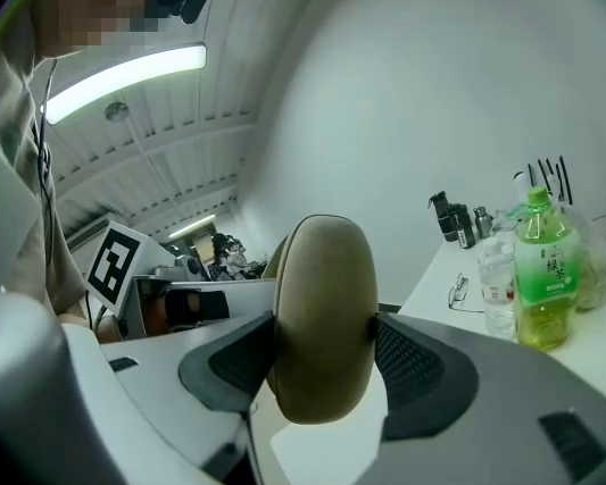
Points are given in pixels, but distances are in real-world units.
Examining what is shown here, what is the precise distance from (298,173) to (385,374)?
1.891 meters

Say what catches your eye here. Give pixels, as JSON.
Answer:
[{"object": "white counter", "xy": [598, 364]}, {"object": "green bottle", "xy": [545, 277]}, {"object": "rounded tan glasses case", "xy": [322, 300]}, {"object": "clear bottle", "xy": [498, 289]}]

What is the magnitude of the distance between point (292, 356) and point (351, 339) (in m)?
0.033

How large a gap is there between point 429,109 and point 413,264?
1.016 metres

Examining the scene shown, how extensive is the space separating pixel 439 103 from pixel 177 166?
330.5 centimetres

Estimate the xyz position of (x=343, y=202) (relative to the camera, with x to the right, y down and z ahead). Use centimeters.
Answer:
(35.2, -34.4, 142.9)

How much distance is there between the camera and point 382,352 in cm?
7.6

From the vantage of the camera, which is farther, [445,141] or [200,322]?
[445,141]

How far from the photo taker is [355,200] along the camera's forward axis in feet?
4.306

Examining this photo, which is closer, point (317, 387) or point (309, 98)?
point (317, 387)

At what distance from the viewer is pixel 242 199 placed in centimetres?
420.8

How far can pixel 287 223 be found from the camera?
259.1cm

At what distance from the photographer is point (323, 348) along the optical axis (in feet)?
0.269

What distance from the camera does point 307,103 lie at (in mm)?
1196

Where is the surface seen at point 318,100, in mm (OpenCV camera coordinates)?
(98, -1109, 1093)

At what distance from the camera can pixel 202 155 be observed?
2428 millimetres

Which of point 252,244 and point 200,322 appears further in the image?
point 252,244

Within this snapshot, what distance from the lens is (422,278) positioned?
1.921 feet
